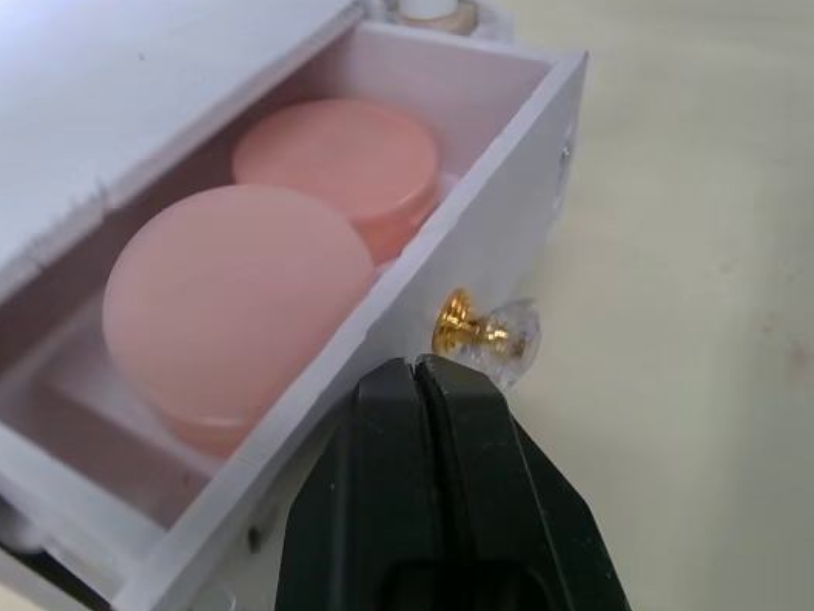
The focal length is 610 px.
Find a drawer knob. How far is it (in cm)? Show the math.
Pixel: (498, 340)
Edges: (444, 304), (535, 355)
Size in the image = √((535 − 444)² + (355 − 304)²) = 104 px
Actual size ≈ 1.9 cm
Distance from the camera = focal length × actual size ÷ size in the image = 610 × 1.9 ÷ 104 = 11.1 cm
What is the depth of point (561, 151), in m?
0.14
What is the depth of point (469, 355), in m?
0.11
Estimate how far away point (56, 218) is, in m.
0.10
